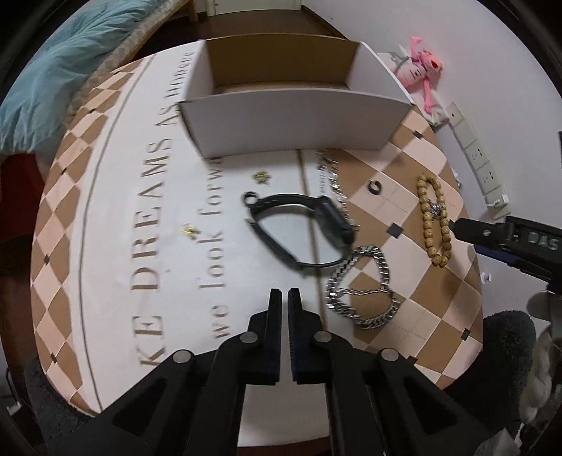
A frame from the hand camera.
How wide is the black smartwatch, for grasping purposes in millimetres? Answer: about 74 mm
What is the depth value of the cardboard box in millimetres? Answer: about 118 mm
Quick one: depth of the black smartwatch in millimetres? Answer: about 147 mm
